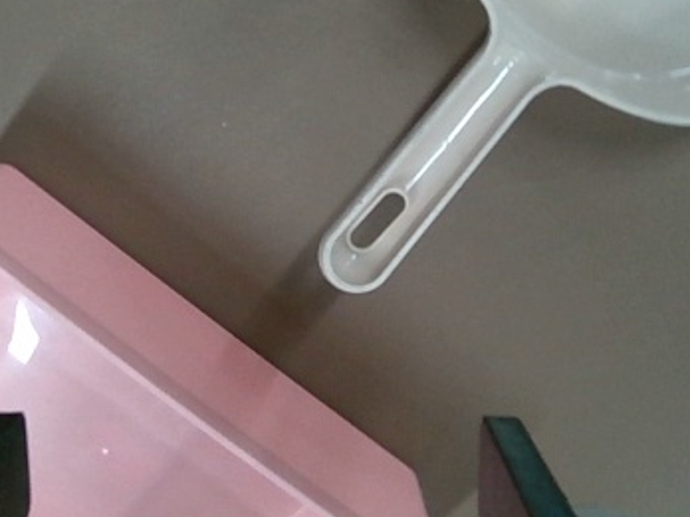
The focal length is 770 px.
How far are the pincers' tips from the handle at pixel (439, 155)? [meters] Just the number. 0.19
